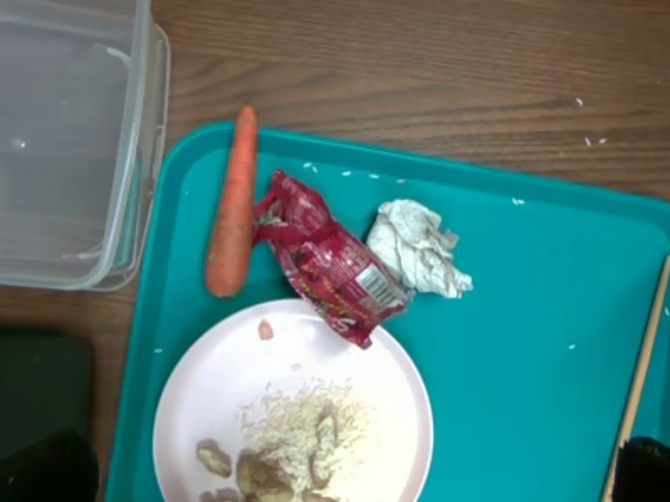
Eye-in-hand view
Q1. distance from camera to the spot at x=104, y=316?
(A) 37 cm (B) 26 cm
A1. A

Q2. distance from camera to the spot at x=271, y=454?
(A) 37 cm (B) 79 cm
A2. A

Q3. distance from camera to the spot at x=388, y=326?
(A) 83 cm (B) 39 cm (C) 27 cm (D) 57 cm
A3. B

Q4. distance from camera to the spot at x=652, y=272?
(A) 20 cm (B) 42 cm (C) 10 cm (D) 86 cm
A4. B

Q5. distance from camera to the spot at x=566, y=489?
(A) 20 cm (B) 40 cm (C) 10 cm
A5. B

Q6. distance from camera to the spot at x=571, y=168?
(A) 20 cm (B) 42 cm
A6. B

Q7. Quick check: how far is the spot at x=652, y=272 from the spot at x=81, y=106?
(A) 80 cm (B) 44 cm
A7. B

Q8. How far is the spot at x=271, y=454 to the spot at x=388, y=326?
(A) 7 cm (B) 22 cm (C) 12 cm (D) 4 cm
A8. C

